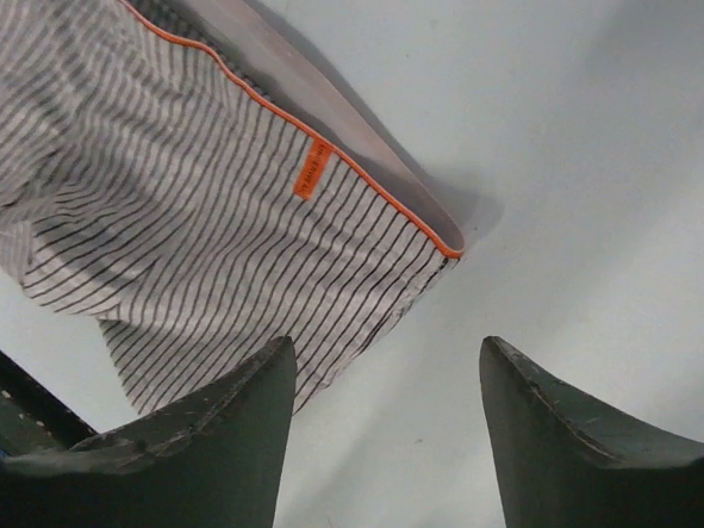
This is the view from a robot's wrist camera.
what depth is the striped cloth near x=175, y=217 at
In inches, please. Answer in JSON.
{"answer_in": 11.1}
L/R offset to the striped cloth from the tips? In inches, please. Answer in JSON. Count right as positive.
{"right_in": -4.6}
